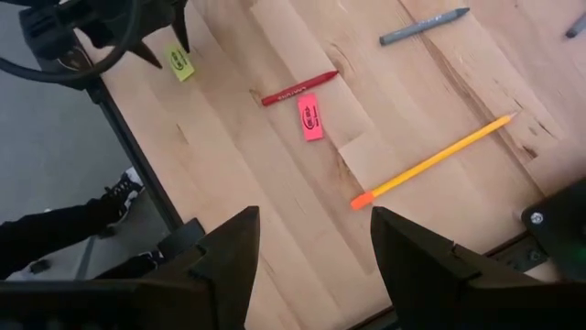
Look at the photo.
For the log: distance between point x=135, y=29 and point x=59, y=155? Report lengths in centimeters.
147.6 centimeters
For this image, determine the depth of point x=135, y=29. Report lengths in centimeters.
22.4 centimeters
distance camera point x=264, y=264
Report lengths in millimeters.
328 millimeters
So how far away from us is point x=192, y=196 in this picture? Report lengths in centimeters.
34.6 centimeters
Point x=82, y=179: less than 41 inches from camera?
no
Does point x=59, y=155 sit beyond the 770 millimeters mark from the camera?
yes
